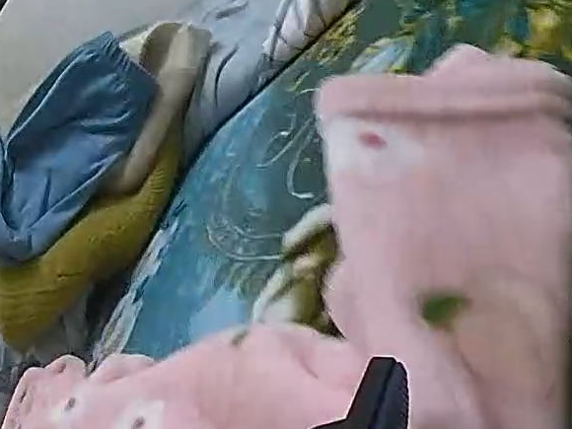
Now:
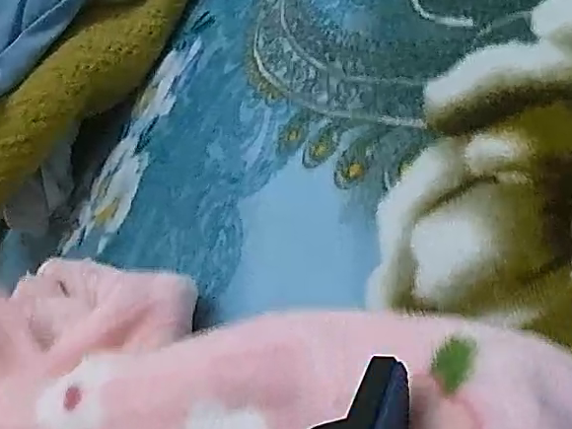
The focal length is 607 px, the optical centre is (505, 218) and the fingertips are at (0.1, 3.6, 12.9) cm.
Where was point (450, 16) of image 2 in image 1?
[304, 193]
